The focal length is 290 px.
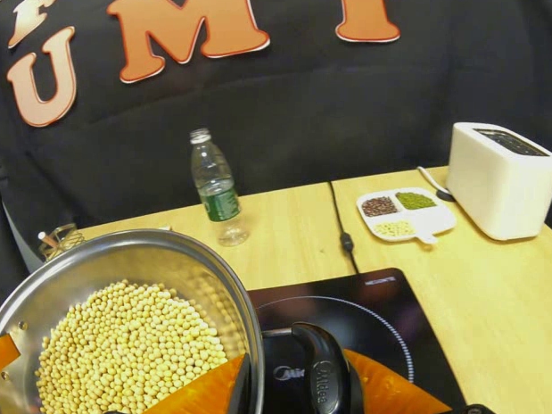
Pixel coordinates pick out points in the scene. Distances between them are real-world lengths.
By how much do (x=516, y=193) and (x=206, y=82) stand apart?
0.63 m

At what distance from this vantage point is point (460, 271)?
0.31 meters

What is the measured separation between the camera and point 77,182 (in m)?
0.69

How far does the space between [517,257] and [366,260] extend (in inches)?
9.39

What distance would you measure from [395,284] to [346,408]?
8.76 inches

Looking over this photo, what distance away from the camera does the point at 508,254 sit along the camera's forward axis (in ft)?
1.01

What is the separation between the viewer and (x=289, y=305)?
11.32 inches

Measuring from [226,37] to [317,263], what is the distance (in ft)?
1.82

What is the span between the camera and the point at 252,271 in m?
0.42

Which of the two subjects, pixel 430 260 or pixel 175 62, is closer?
pixel 430 260

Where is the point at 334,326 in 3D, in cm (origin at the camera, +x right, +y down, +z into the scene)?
(5.6, 12.9, 24.8)

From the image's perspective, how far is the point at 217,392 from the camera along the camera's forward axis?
0.09 metres

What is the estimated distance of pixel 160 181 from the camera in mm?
698

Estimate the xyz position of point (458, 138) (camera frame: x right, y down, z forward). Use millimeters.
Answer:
(310, -141, 406)

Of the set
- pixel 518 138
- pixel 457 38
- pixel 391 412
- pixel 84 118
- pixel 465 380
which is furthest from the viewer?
pixel 84 118

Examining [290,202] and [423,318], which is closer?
[423,318]

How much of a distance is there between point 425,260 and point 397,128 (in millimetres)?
410

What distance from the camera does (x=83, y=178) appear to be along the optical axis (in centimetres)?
68.2

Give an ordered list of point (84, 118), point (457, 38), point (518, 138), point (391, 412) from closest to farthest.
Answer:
point (391, 412), point (518, 138), point (457, 38), point (84, 118)

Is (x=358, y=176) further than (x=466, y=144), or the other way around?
(x=358, y=176)

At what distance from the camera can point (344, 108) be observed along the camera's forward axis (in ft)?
1.98

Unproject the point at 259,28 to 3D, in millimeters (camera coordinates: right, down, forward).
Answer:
(-40, -445, 507)

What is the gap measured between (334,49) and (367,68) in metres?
0.09
